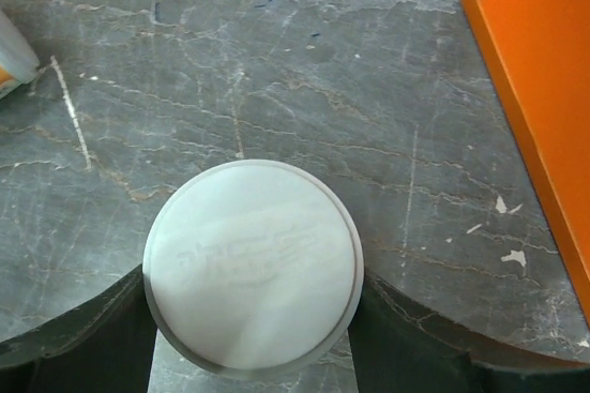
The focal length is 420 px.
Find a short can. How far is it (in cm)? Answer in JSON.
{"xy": [253, 265], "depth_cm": 12.1}
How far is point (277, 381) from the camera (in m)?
0.19
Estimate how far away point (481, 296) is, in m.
0.19
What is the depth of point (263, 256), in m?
0.12
